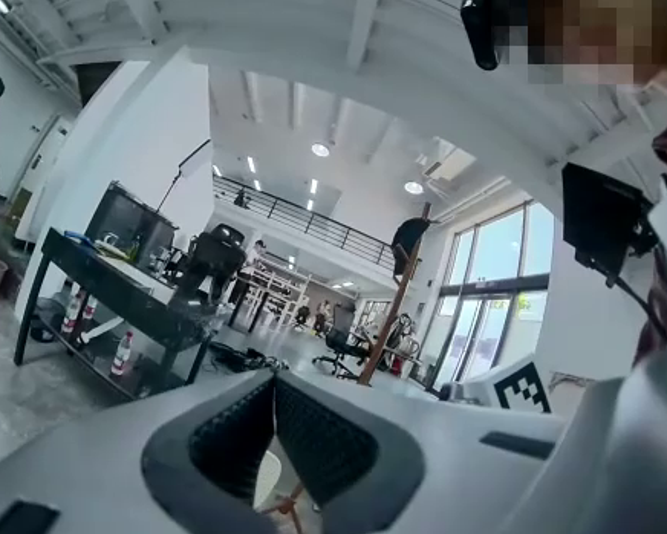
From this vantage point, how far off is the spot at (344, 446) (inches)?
roughly 3 in
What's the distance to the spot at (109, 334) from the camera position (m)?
roughly 1.00 m
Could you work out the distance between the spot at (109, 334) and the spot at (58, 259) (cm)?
roughly 62 cm
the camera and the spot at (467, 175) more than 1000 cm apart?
no
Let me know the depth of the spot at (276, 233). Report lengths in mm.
roughly 6436 mm
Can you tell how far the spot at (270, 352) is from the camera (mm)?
roughly 2979 mm
